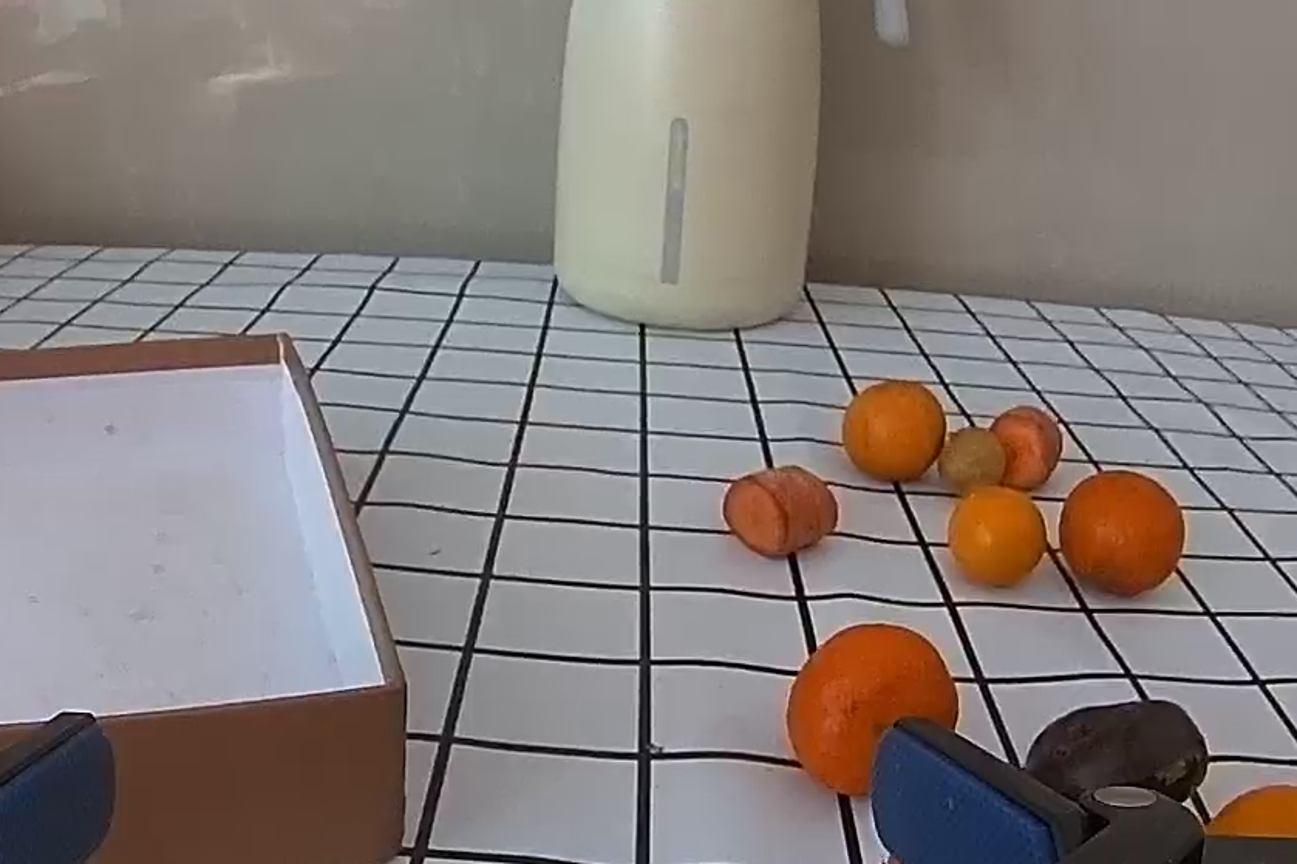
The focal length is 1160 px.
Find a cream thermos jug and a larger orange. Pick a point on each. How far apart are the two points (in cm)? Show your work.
Cream thermos jug: at (691, 23), depth ≈ 50.1 cm
Larger orange: at (897, 421), depth ≈ 39.3 cm
Offset across the image ≈ 19.2 cm
Depth offset = 50.1 − 39.3 = 10.8 cm
Total distance = √(offset across the image² + depth offset²) = √(19.2² + 10.8²) = 22.0 cm
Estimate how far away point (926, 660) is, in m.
0.242
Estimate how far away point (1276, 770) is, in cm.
24.5
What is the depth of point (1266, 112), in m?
0.593
